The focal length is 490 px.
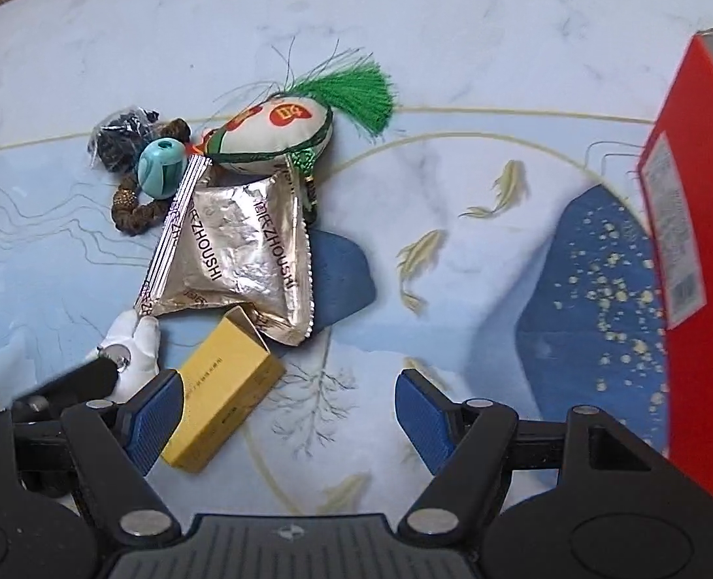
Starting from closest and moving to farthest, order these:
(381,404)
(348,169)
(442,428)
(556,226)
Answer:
(442,428)
(381,404)
(556,226)
(348,169)

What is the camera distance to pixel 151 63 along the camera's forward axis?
35.7 centimetres

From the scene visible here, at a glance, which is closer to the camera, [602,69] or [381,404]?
[381,404]

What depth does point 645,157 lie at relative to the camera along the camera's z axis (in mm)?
248

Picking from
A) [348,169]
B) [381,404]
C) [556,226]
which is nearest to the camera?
[381,404]

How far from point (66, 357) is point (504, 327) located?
0.250 meters

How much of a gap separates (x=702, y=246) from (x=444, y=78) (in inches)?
7.93

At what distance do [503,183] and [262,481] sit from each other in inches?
8.18

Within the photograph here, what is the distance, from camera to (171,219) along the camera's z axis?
26.1cm

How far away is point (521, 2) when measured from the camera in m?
0.336

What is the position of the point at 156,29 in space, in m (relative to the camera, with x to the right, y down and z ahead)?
(-0.179, -0.242, 0.379)

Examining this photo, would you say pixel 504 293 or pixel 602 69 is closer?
pixel 504 293

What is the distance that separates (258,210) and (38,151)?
24.8 cm

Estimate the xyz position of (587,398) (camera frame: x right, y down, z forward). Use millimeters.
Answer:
(116, 54, 219)

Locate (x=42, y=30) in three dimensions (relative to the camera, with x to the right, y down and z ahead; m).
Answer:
(-0.358, -0.303, 0.425)

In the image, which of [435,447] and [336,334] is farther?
[336,334]

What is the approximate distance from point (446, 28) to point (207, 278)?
25.8 cm

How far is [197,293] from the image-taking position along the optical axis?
0.814 feet

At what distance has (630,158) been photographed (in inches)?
10.59

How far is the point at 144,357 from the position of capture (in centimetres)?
23.2

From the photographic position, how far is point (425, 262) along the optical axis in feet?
0.847

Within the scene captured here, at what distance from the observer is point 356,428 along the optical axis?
22.7cm

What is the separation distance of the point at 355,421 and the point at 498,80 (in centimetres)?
23.9
